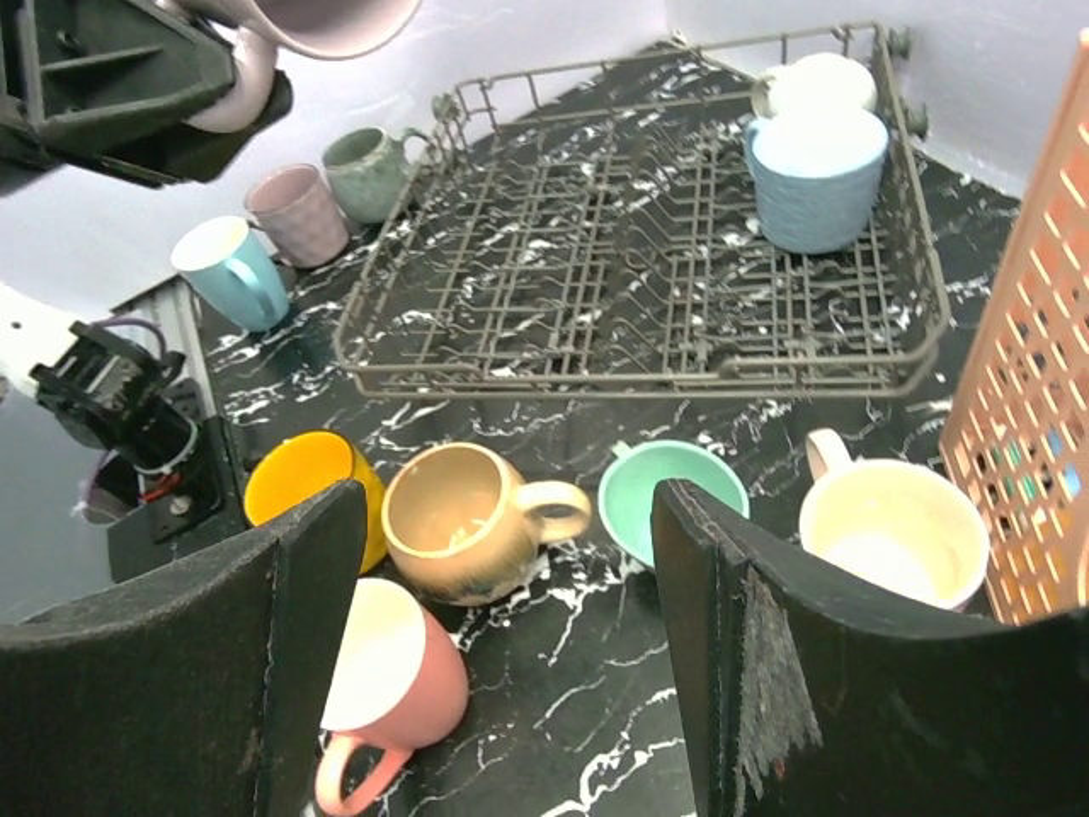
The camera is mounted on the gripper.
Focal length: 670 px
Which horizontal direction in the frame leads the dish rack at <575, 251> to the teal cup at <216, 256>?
left

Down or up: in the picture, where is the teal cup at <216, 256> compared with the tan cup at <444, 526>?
up

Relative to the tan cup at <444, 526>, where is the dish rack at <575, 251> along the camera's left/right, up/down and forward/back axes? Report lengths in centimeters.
right: 10.2 centimetres, up: 24.4 centimetres, forward: 19.5 centimetres

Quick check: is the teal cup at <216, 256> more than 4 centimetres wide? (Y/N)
Y

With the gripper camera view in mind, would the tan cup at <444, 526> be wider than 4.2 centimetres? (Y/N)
Y

